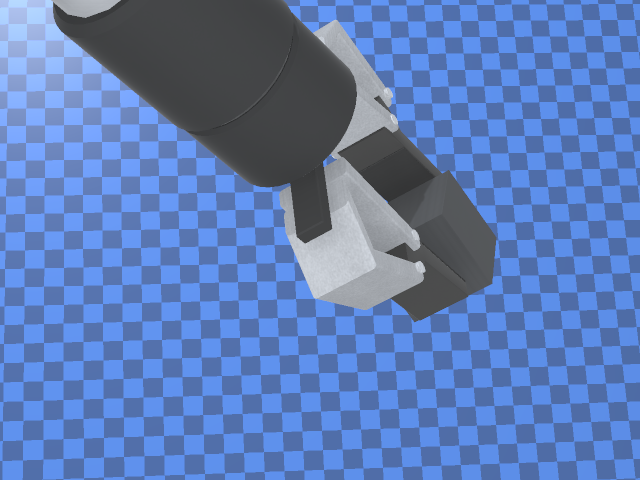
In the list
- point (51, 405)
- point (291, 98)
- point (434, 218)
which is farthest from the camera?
point (51, 405)

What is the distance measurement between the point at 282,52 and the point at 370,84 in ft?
0.345

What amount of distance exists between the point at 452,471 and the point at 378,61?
0.232 meters

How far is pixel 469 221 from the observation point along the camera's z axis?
24.51 inches

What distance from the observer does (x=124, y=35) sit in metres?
0.488

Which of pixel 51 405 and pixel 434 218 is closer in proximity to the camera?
pixel 434 218

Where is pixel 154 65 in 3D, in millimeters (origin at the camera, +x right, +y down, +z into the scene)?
(-53, -56, 499)

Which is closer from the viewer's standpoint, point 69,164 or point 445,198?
point 445,198

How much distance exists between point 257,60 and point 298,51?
20 millimetres

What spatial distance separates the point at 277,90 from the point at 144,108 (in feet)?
1.115

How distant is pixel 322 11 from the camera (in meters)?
0.879

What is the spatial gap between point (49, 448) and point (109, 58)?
1.108ft

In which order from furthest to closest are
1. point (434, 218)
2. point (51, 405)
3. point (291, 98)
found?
point (51, 405)
point (434, 218)
point (291, 98)

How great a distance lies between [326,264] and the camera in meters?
0.542

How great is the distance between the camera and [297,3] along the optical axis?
2.885 ft

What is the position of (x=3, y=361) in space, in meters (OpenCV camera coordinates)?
(-0.162, 0.062, 0.800)

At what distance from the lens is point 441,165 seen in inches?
33.67

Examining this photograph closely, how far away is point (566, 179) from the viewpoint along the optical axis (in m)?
0.859

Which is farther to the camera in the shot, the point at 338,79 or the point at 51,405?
the point at 51,405

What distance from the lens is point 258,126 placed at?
52.6cm

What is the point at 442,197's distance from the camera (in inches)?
24.07

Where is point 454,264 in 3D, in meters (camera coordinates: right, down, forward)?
(0.052, 0.010, 0.610)
